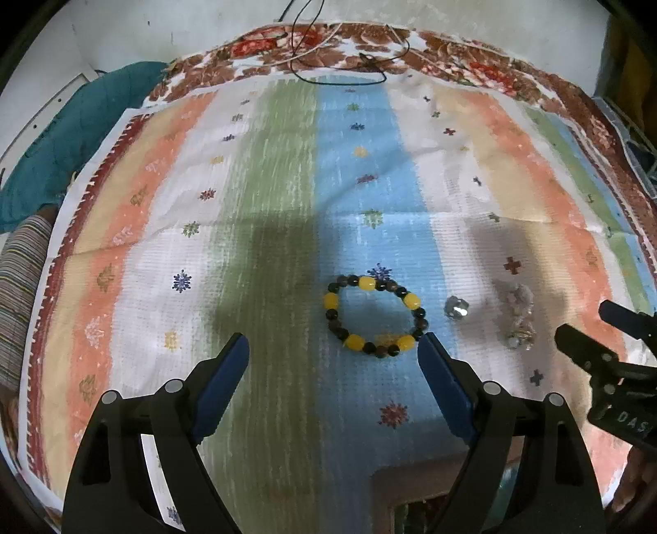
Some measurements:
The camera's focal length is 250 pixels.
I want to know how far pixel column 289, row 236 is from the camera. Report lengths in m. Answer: approx. 0.229 meters
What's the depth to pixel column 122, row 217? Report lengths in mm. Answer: approx. 251 millimeters
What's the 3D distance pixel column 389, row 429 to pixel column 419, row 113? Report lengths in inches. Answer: approx. 16.4 inches
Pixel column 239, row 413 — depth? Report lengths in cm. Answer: approx. 15.7 centimeters
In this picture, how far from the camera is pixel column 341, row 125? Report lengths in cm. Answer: approx. 30.9 centimeters
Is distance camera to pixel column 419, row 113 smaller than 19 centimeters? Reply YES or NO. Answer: NO
